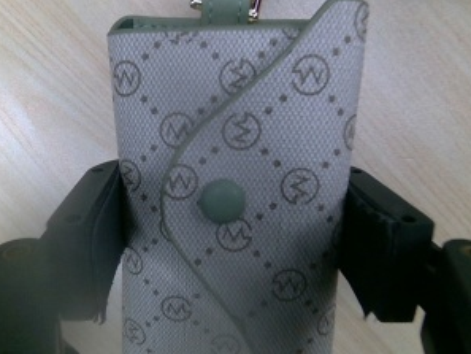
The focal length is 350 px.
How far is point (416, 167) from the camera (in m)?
0.115
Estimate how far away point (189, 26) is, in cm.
8.0
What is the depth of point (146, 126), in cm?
8.0
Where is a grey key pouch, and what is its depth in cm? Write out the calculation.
Position in the image: (237, 203)
Edges: (122, 175), (348, 175)
Apparent size = 348 - 122 = 226 px
Real size ≈ 5.3 cm
Depth = focal length × real size / apparent size = 350 × 5.3 / 226 = 8.2 cm
